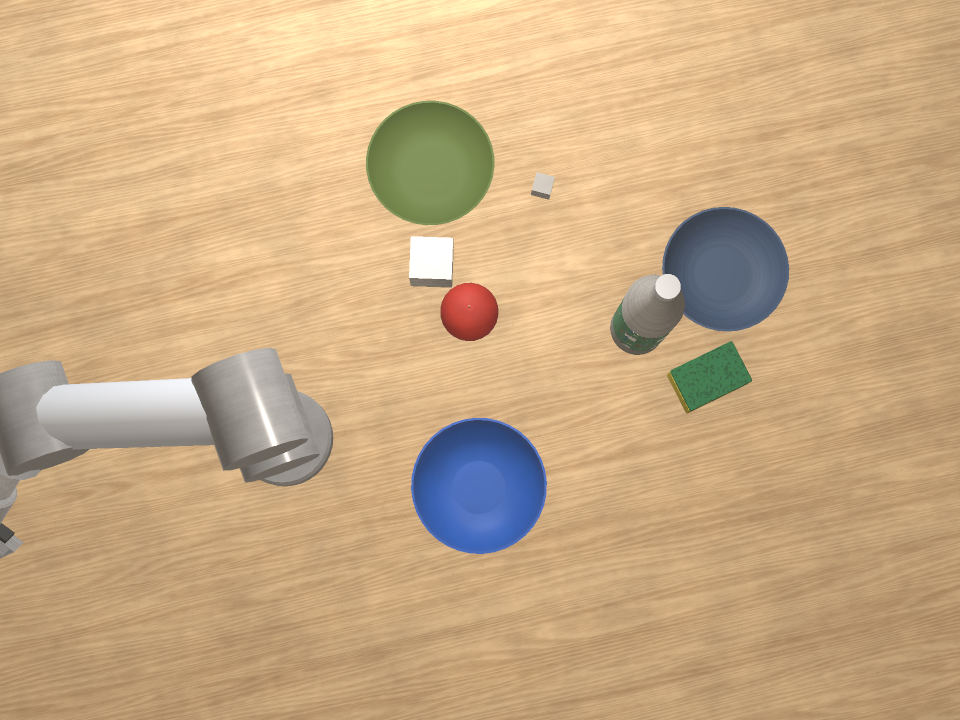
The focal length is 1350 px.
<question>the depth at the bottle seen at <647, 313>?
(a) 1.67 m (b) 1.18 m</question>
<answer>(a) 1.67 m</answer>
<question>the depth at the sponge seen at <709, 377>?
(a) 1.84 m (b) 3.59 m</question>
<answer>(a) 1.84 m</answer>
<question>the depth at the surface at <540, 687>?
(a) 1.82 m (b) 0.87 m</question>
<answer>(a) 1.82 m</answer>
